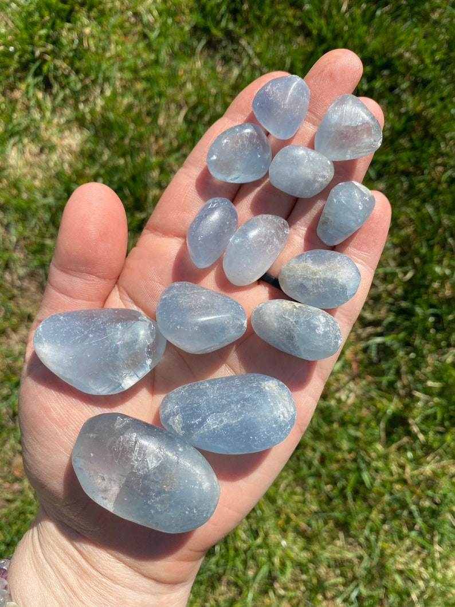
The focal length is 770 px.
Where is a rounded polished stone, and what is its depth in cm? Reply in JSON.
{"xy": [145, 473], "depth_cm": 22.9}
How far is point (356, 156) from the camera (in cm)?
26.8
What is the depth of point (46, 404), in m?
0.24
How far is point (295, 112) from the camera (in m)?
0.27
